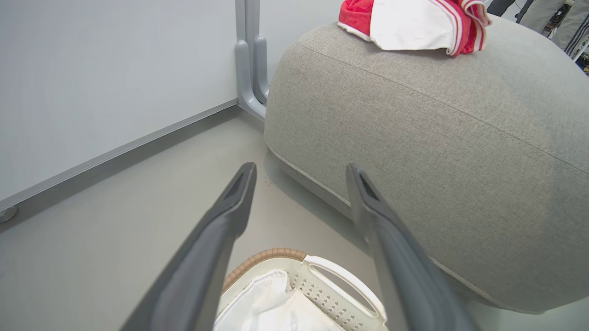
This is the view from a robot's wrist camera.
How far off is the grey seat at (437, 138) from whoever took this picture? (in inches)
I'd say 10.4 inches.
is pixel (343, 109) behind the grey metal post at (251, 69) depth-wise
no
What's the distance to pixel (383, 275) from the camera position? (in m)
It's roughly 0.070 metres from the lens.
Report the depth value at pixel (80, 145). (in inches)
About 15.9 inches.
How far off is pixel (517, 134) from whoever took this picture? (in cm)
Close to 23.7 centimetres.
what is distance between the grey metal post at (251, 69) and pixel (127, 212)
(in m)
I get 0.471 metres.
